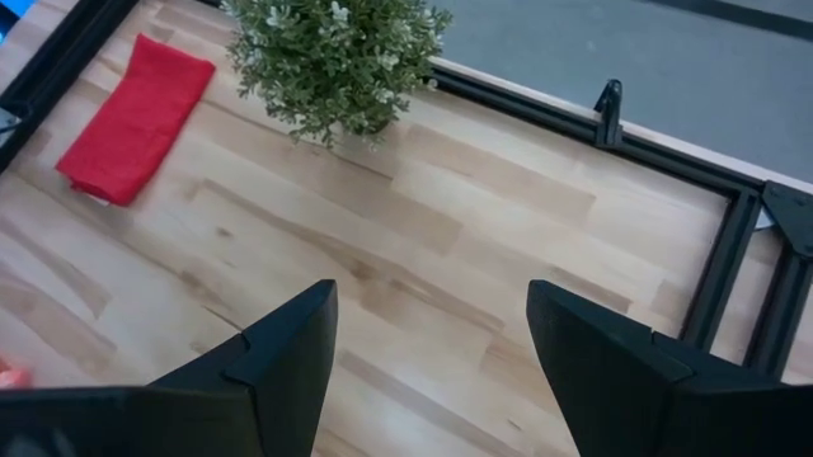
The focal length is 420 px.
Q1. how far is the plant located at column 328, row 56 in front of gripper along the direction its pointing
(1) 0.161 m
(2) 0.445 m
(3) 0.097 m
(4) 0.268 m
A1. 4

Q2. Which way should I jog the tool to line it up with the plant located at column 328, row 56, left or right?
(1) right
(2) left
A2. 2

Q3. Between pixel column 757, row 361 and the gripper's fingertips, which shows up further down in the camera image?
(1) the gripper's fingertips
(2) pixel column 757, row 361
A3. 2

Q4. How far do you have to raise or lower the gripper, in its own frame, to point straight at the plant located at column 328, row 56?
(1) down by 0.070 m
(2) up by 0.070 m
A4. 2

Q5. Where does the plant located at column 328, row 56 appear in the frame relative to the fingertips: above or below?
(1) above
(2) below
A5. 1

